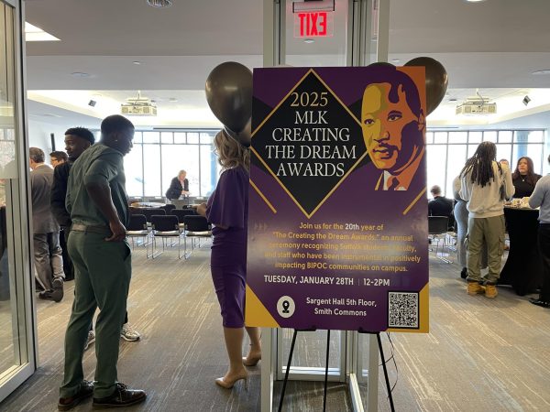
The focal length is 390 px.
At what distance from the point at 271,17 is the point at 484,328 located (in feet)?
10.6

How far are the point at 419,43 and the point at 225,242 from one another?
2.98 metres

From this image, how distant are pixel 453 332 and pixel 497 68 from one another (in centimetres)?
363

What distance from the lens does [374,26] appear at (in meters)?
1.72

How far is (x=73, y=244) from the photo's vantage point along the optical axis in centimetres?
210

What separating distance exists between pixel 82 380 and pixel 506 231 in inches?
200

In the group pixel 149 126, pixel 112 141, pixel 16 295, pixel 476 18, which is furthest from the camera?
pixel 149 126

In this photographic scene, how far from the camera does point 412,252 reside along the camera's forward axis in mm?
1332

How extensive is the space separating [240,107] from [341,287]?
0.92 m

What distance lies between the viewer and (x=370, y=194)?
1362 millimetres

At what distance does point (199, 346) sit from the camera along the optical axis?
305 cm

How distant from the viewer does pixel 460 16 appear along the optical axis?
317 cm

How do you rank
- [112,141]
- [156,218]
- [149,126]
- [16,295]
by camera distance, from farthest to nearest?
[149,126]
[156,218]
[16,295]
[112,141]

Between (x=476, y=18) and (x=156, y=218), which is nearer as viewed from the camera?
(x=476, y=18)

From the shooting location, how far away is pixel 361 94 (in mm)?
1367

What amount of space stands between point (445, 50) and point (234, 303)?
11.6ft

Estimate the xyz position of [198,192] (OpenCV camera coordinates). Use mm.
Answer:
(-2713, -471, 13805)

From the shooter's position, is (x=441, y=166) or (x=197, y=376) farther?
(x=441, y=166)

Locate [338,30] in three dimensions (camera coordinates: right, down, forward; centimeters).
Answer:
(32, -89, 198)

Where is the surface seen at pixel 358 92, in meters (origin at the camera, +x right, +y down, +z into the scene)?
(0.29, -0.40, 1.37)

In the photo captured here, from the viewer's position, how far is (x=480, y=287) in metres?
4.47

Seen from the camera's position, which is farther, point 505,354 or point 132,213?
point 132,213

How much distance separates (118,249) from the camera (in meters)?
2.11
